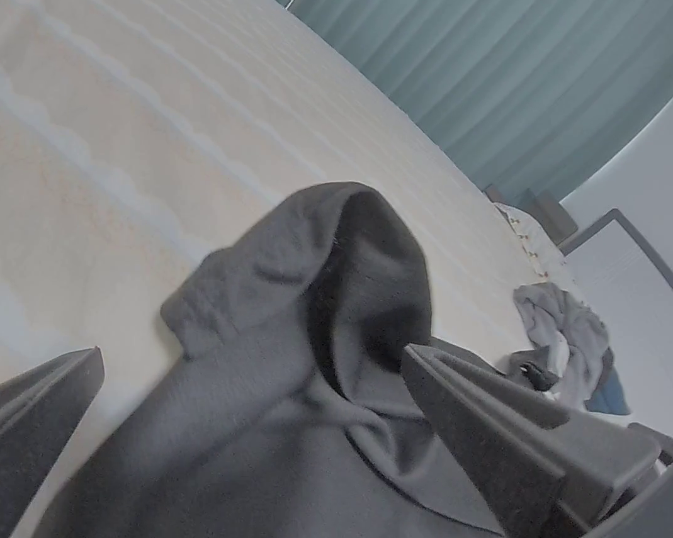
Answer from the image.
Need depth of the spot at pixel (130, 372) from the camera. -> 9.2cm
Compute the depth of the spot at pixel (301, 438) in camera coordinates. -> 12.6cm
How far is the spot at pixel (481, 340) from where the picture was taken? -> 35.0cm
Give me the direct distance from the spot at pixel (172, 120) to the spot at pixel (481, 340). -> 35.3cm
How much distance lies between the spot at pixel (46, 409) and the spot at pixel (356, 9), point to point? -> 149.8cm
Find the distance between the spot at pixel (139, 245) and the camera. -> 11.4cm
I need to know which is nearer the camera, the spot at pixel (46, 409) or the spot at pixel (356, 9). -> the spot at pixel (46, 409)
